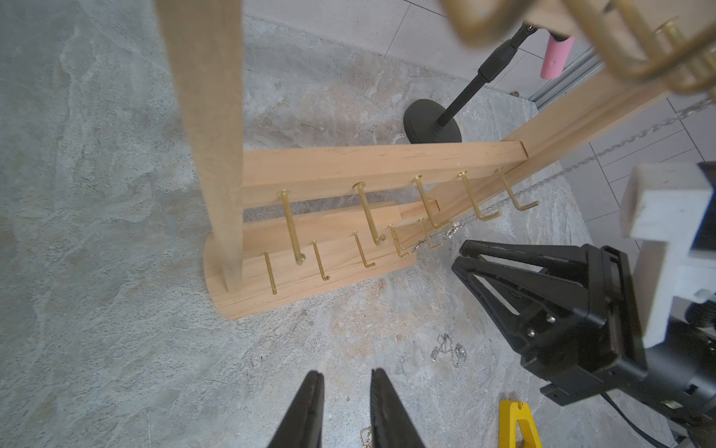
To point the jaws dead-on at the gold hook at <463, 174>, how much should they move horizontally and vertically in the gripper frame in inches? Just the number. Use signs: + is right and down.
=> 2.9, -1.9
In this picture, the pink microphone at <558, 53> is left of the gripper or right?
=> right
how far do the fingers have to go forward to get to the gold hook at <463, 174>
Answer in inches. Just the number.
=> 3.8
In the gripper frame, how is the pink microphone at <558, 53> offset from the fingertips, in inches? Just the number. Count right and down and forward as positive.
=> 9.6, -5.2, 11.2
